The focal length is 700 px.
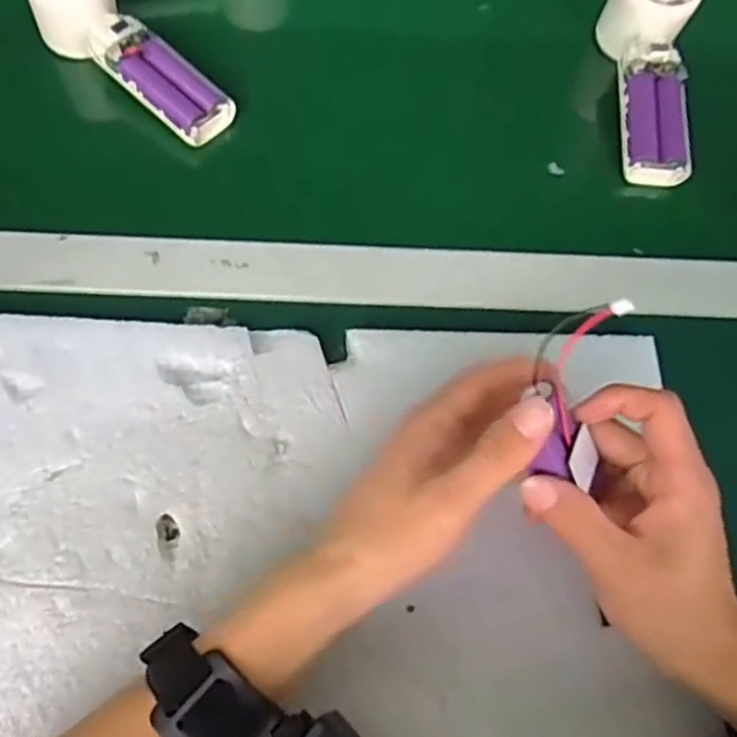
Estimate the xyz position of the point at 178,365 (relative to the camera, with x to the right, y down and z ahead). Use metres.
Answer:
(-0.106, -0.002, 0.384)

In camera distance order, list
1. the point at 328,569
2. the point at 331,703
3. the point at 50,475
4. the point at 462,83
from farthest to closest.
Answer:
the point at 462,83
the point at 50,475
the point at 331,703
the point at 328,569

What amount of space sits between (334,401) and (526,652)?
0.156m

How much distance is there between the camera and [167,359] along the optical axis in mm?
385

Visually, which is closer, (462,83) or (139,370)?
(139,370)

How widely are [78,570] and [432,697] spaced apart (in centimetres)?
17.9

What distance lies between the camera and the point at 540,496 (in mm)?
290

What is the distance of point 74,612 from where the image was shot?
326 mm

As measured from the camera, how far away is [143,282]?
41.8 centimetres

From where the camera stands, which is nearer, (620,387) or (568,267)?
(620,387)

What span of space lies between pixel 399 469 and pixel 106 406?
0.563ft

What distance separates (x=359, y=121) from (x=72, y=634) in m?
0.462

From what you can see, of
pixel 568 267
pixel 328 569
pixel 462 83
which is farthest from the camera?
pixel 462 83

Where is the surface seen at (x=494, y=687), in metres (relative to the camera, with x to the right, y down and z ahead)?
(0.058, 0.150, 0.333)

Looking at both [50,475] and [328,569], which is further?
[50,475]

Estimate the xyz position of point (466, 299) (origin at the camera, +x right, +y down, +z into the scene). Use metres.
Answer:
(0.059, -0.043, 0.440)

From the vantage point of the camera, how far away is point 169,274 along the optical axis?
1.386ft

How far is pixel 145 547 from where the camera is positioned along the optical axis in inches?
13.55

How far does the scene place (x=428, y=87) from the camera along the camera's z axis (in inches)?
22.99

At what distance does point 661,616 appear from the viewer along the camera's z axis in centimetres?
29.3

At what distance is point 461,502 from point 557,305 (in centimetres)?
19.7

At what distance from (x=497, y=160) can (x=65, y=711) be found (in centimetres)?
47.6

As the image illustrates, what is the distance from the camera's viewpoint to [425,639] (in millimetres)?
339
